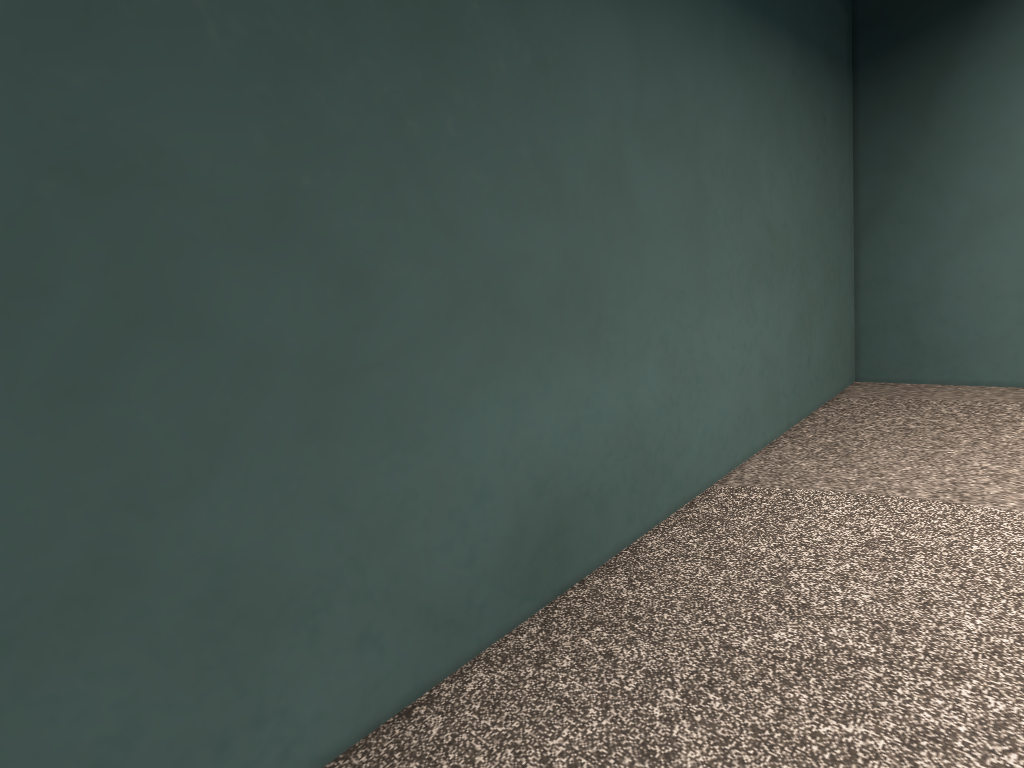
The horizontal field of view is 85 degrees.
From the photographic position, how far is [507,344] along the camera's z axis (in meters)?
1.515

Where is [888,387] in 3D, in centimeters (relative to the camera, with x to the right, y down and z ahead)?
(249.8, 2.3, 367.7)

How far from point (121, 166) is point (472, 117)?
797mm

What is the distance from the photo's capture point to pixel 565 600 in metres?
1.693

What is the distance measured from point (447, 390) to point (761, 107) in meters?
2.250

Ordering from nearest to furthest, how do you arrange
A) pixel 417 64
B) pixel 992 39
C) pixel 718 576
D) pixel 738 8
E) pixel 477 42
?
pixel 417 64 → pixel 477 42 → pixel 718 576 → pixel 738 8 → pixel 992 39

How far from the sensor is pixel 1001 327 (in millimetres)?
3322

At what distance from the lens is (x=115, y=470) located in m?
0.905

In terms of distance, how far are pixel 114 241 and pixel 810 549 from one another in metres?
2.014

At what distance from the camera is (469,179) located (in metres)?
1.397

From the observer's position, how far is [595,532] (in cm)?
183.8

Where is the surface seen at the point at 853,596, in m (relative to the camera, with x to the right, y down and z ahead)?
(0.953, 0.593, 1.546)

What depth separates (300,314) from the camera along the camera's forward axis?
1.108m

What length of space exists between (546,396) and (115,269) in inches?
42.25

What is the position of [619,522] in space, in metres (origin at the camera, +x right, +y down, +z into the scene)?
(0.375, 0.483, 1.934)

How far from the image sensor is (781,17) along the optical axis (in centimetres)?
273.3

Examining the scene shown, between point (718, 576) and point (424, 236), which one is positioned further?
point (718, 576)

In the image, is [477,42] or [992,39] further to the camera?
[992,39]

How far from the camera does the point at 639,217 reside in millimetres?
1938

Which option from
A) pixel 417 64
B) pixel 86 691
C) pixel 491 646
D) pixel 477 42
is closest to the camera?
pixel 86 691

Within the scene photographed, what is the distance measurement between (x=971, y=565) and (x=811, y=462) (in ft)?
3.089

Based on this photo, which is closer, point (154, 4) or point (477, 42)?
point (154, 4)

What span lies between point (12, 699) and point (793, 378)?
325.6 centimetres
